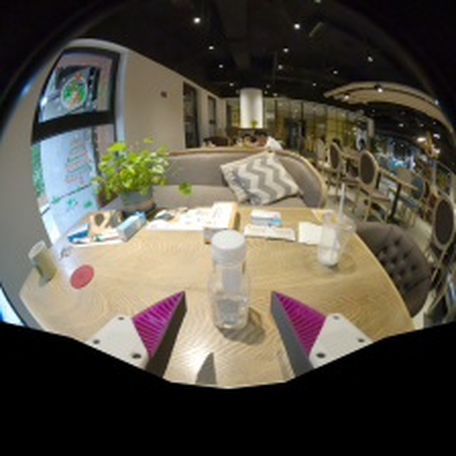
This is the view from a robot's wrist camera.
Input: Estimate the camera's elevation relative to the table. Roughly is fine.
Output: 28 centimeters
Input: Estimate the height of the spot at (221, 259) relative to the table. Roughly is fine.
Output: 15 centimeters
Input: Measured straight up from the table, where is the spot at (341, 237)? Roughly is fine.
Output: 8 centimeters
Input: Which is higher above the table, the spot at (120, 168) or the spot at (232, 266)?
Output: The spot at (120, 168)
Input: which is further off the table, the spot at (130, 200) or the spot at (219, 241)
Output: The spot at (219, 241)
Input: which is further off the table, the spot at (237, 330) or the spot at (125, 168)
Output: The spot at (125, 168)
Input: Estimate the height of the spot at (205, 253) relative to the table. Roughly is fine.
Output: 0 centimeters
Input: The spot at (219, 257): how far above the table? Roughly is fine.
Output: 15 centimeters
